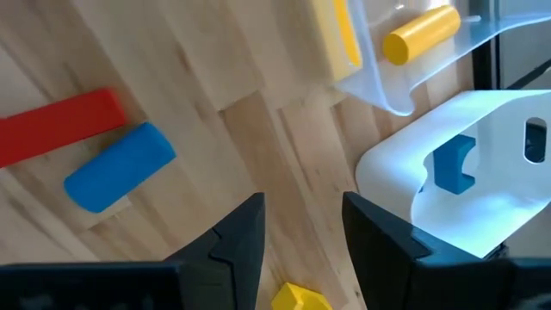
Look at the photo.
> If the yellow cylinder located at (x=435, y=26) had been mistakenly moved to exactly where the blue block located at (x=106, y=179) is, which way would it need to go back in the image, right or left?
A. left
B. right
B.
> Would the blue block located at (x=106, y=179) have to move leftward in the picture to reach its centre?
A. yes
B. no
B.
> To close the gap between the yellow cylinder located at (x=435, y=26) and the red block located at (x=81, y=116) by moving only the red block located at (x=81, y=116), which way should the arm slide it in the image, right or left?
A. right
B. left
A.
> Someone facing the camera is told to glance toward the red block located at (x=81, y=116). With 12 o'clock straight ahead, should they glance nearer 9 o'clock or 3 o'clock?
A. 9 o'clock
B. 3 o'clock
B.
